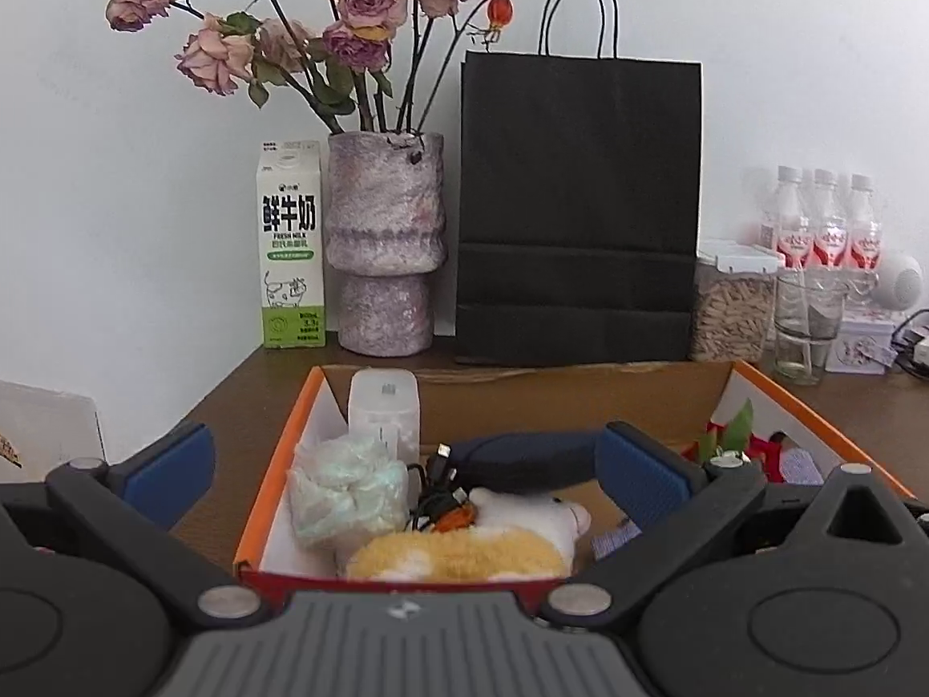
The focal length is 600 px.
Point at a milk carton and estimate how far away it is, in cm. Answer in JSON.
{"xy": [292, 257], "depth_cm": 66.6}
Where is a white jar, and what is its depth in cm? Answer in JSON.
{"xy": [384, 413], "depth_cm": 33.7}
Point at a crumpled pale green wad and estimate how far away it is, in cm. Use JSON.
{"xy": [348, 489], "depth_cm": 27.5}
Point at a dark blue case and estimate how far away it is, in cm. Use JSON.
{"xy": [524, 453], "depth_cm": 30.5}
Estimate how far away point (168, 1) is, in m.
0.54
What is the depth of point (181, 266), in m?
0.80
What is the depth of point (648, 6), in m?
0.64
